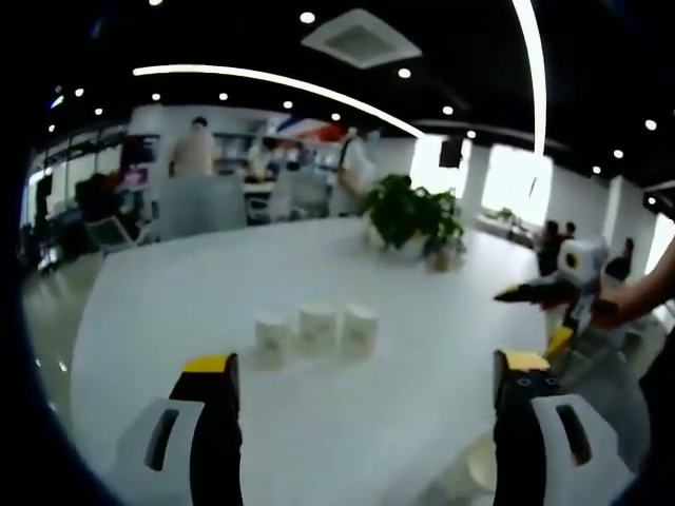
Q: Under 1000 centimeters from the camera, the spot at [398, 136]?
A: Yes.
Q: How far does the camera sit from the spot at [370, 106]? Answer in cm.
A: 382.6 centimeters.
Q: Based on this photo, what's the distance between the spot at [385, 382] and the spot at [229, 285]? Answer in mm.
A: 427 millimeters.
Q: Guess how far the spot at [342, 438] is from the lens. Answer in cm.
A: 21.2 centimeters.
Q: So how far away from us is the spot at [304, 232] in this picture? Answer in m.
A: 0.988 meters.
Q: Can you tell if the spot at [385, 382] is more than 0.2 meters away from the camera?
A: Yes.
